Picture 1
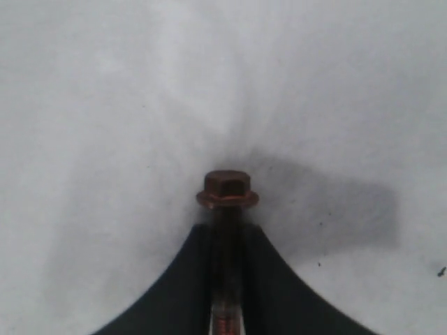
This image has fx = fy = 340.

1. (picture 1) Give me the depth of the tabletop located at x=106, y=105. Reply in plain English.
The photo places the tabletop located at x=106, y=105 at a depth of 13.2 centimetres.
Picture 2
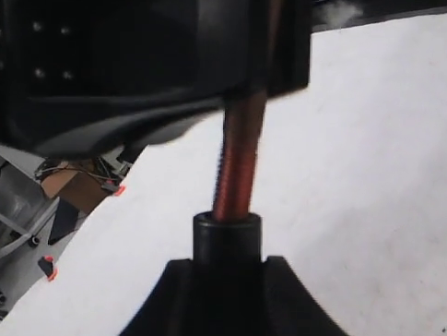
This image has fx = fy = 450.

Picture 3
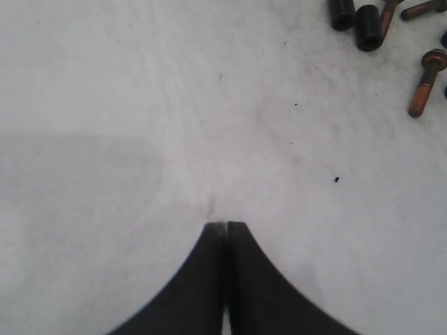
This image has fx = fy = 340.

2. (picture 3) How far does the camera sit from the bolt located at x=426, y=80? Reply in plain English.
Seen from the camera, the bolt located at x=426, y=80 lies at a depth of 27.6 centimetres.
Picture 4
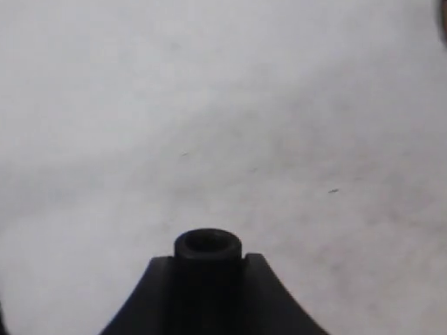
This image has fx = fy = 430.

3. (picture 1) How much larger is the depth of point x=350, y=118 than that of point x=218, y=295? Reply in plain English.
The depth gap between point x=218, y=295 and the farther point x=350, y=118 is 2.2 centimetres.
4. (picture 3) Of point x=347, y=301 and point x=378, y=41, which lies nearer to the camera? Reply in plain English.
Between point x=347, y=301 and point x=378, y=41, the lens is nearest to point x=347, y=301.
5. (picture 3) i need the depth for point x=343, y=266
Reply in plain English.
In camera coordinates, point x=343, y=266 has a depth of 18.0 centimetres.
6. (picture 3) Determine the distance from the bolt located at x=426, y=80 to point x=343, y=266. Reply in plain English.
The distance separating the bolt located at x=426, y=80 and point x=343, y=266 is roughly 18.0 centimetres.
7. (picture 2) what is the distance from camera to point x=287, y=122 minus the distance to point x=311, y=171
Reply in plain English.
From the viewpoint, point x=287, y=122 is farther than point x=311, y=171 by approximately 7.9 centimetres.
